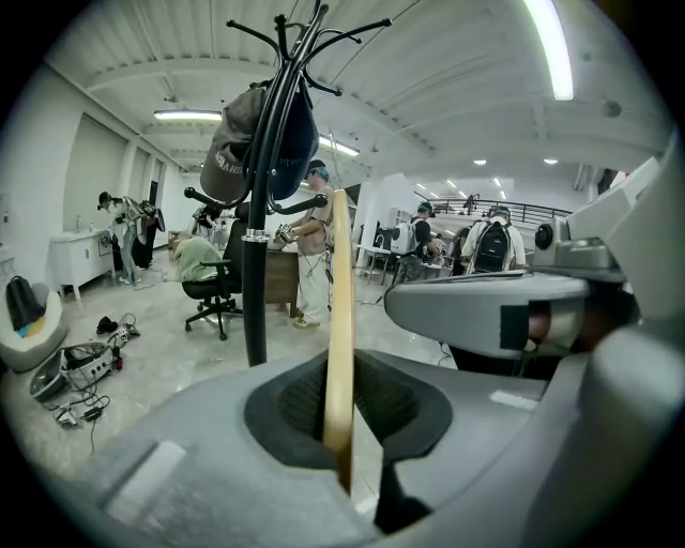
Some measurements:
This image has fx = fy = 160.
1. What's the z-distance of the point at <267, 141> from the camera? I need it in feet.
0.8 ft
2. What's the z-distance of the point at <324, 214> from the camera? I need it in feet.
4.2 ft
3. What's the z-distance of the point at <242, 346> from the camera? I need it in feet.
4.0 ft
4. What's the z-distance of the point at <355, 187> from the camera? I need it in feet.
15.9 ft
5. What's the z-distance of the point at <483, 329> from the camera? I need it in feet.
0.2 ft
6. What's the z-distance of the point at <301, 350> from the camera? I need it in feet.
4.4 ft
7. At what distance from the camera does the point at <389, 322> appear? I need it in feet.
7.0 ft
